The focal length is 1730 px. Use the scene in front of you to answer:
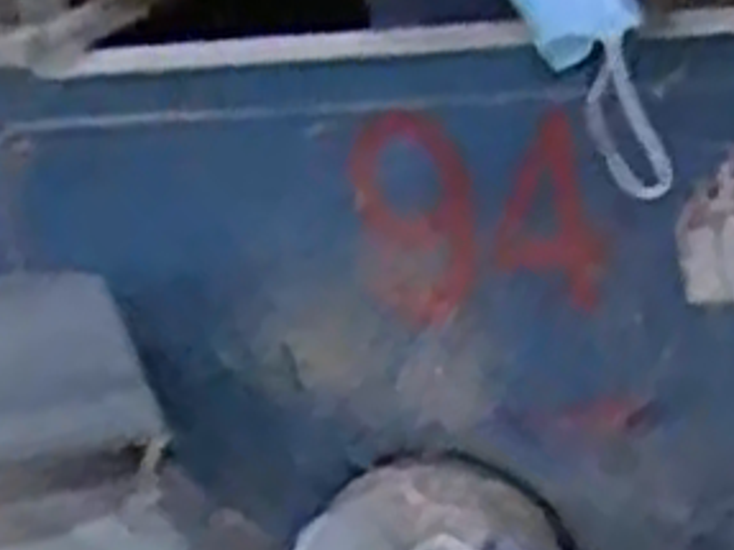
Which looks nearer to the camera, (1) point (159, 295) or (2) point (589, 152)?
(2) point (589, 152)

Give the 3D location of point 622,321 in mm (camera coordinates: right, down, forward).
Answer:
(114, 21, 770)

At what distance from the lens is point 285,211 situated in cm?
79.3

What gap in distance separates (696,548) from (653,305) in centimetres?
12.5

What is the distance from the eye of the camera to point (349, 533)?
0.838 metres

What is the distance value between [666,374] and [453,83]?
6.44 inches

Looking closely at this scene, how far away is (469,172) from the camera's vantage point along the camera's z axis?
29.97 inches

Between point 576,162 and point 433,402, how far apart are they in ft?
0.459

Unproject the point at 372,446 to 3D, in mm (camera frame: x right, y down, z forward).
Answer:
(3, 81, 831)

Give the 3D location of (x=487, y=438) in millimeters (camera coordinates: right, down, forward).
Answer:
(56, 77, 813)

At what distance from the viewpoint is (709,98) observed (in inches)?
28.43

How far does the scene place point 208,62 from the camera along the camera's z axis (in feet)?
2.628

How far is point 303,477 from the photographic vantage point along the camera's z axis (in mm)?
845

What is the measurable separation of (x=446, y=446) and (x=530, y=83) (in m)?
0.185

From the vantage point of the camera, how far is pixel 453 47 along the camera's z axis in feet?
2.483

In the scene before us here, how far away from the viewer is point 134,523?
0.779 meters

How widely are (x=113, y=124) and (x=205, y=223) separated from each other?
6.1 cm

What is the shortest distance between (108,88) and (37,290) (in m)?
0.113

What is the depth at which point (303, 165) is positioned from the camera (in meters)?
0.778
